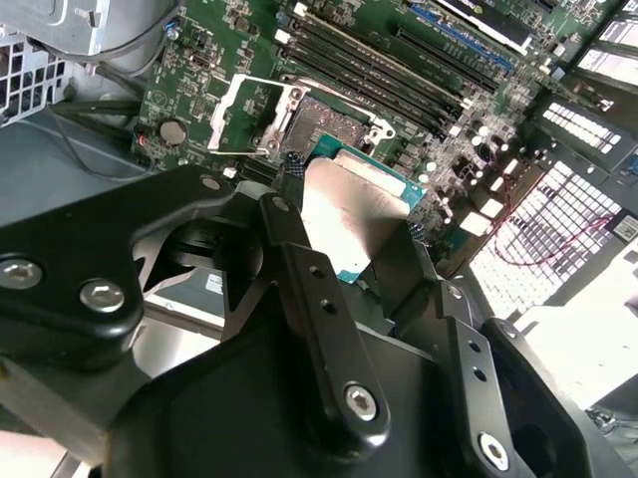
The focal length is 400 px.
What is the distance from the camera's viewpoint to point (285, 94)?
300mm

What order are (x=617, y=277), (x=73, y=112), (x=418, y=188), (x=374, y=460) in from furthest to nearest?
(x=73, y=112)
(x=617, y=277)
(x=418, y=188)
(x=374, y=460)

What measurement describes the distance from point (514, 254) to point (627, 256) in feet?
0.308

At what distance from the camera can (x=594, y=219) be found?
0.802 feet

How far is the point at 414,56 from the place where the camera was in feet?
0.973

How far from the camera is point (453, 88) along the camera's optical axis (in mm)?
307

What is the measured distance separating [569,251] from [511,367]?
7.49 inches

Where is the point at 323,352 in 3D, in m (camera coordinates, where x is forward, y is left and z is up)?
(0.069, -0.001, -0.020)

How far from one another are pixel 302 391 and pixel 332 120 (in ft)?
0.920

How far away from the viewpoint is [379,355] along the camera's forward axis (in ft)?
0.275

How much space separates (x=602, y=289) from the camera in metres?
0.223

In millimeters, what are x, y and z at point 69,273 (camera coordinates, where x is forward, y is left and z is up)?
(64, 41, -6)

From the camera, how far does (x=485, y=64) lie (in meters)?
0.298

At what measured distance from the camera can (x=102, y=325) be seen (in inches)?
2.37

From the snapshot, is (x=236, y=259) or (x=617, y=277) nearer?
(x=236, y=259)

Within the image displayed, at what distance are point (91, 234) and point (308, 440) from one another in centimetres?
5.3

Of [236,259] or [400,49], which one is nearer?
[236,259]

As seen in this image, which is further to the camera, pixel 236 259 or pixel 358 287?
pixel 358 287

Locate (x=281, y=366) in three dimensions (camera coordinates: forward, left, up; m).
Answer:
(0.071, 0.006, -0.023)

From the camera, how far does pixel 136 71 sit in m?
0.315

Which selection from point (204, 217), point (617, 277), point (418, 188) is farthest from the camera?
point (617, 277)

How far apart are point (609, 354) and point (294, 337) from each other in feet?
1.934

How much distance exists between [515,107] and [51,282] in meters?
0.343
